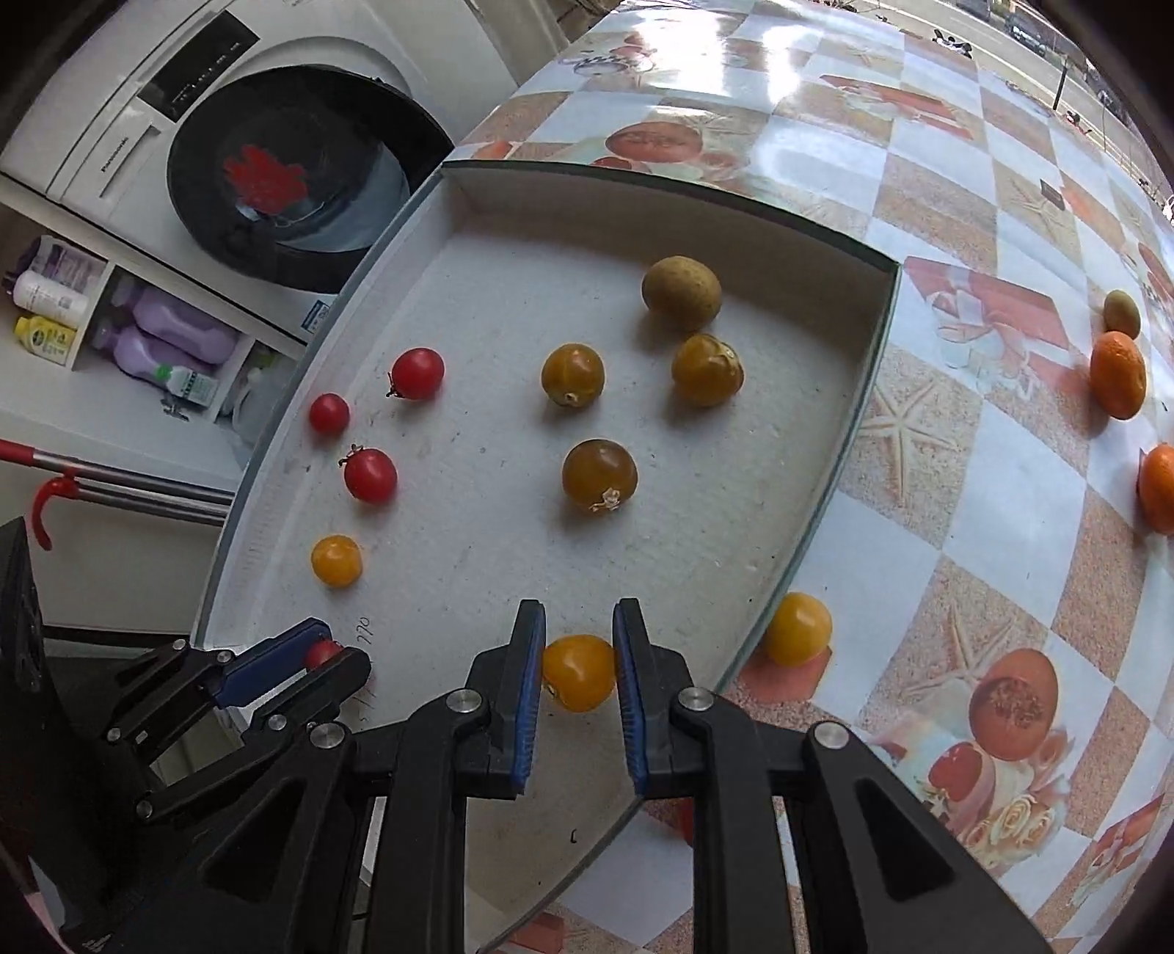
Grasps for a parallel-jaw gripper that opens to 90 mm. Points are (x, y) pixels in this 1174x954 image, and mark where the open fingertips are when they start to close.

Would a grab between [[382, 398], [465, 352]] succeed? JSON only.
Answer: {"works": true}

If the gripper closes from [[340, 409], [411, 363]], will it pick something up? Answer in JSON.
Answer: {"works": false, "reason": "finger_hits_object"}

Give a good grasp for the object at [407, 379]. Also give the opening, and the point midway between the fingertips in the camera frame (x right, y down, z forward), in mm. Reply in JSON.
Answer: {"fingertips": [[422, 343], [423, 424]], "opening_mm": 39, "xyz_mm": [-64, -50, 177]}

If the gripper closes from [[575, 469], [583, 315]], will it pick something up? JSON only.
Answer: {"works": false, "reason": "blocked"}

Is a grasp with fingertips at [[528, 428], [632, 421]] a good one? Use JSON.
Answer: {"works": false, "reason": "slips"}

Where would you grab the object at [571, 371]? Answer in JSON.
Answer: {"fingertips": [[530, 421], [632, 352]]}

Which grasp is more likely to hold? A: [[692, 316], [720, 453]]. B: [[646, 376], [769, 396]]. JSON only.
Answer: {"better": "B", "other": "blocked"}

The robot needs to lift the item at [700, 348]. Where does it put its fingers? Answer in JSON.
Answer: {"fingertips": [[650, 430], [757, 334]]}

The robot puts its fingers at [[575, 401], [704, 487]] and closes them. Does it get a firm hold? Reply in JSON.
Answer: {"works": false, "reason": "slips"}

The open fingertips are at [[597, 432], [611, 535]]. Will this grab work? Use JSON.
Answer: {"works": true}

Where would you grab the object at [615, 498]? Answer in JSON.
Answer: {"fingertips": [[559, 532], [653, 432]]}

